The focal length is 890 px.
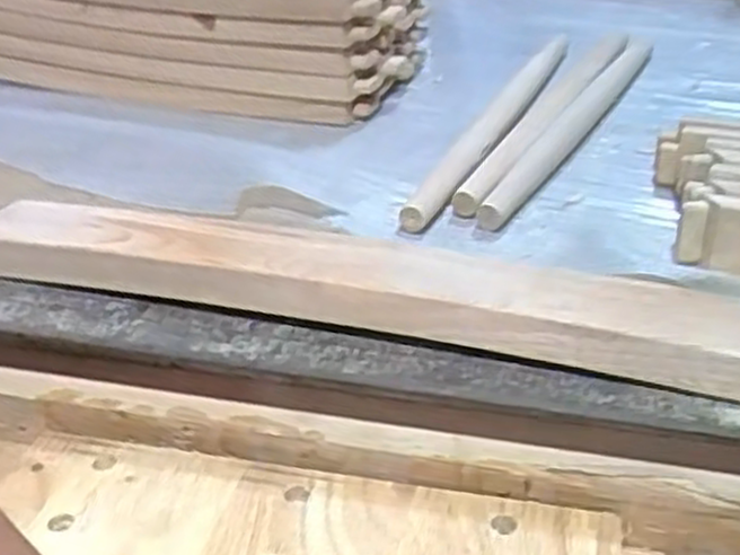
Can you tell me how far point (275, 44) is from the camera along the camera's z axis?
733 mm

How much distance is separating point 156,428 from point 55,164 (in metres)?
0.389

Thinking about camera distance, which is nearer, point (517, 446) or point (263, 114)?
point (517, 446)

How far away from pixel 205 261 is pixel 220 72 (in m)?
0.428

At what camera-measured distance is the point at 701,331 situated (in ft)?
1.070

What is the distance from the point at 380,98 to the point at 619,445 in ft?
1.613

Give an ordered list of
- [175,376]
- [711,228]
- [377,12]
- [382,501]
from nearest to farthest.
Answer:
[382,501]
[175,376]
[711,228]
[377,12]

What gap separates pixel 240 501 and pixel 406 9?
0.563 meters

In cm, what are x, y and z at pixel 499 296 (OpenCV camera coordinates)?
(5.1, 0.7, 34.6)

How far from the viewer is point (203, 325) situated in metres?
0.385

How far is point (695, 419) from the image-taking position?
12.61 inches

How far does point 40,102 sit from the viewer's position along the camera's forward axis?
0.828 meters

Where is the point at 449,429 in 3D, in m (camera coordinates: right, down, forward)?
(0.032, 0.062, 0.360)

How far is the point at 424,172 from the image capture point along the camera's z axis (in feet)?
2.108

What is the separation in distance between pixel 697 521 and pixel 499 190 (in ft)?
0.968

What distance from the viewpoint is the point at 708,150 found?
1.835ft

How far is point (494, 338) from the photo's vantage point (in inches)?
13.65

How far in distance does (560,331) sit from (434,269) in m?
0.062

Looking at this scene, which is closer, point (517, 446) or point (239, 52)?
point (517, 446)

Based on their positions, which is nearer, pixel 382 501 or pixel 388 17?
pixel 382 501

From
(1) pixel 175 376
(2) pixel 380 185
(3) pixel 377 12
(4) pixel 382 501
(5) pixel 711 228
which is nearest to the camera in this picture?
(4) pixel 382 501

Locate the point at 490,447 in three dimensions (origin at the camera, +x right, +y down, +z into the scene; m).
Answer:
(0.047, 0.067, 0.347)

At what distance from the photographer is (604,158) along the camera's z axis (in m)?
0.673
